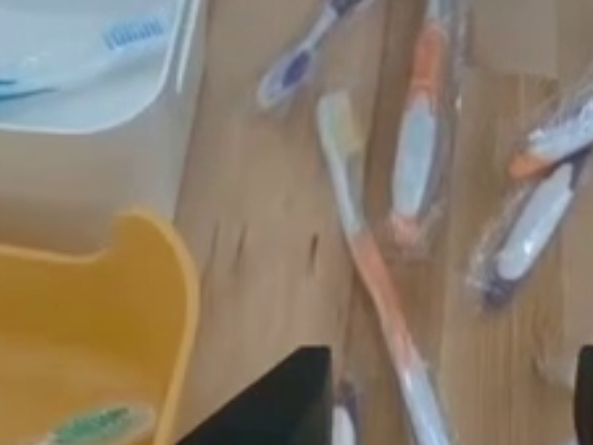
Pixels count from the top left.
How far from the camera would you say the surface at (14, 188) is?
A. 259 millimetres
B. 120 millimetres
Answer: A
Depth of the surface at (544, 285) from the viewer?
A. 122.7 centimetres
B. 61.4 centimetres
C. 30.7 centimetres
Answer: C
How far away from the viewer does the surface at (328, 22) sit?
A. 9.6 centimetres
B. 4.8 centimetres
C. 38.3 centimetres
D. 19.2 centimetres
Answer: C
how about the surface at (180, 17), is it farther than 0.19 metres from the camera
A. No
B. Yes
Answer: B
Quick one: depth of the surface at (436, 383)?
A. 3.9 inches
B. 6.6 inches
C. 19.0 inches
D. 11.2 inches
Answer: D
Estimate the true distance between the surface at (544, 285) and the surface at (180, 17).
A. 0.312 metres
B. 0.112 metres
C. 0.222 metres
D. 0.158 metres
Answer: D
